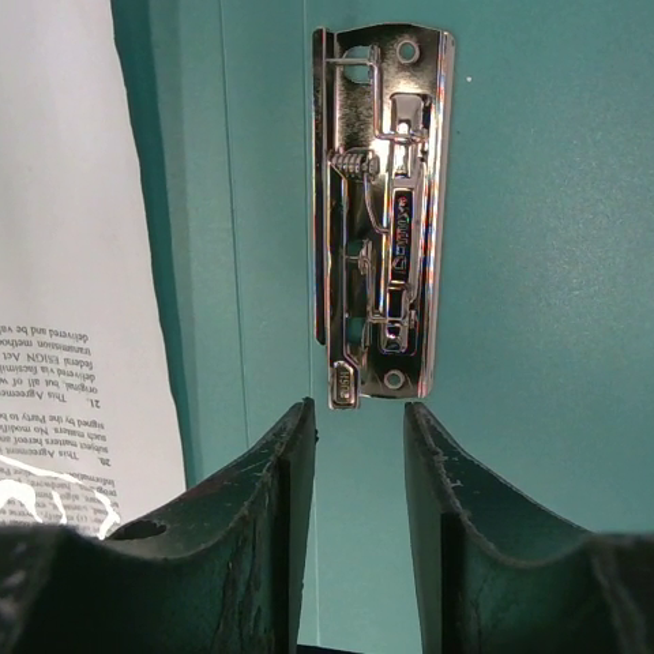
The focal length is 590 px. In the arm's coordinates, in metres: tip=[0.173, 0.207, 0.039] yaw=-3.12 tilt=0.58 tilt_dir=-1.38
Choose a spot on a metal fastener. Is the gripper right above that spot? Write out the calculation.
Metal fastener: at (384, 220)
Where the gripper would land: (367, 378)
Offset right in the image ~ 0.004 m
Offset up in the image ~ 0.046 m
Image right, in the arm's axes = (cos(yaw), sin(yaw)) = (cos(-3.12), sin(-3.12)) = (-1.000, -0.022)
Image up, in the arm's axes = (-sin(yaw), cos(yaw)) = (0.022, -1.000)
Move = offset right * image right + offset up * image up = 0.004 * (-1.000, -0.022) + 0.046 * (0.022, -1.000) = (-0.003, -0.046) m
Goal = tip + move = (0.173, 0.207) + (-0.003, -0.046) = (0.170, 0.161) m
Distance to move = sqrt((-0.003)**2 + (-0.046)**2) = 0.046 m
Lined up (within 0.02 m)? 0.046 >= 0.02, so no
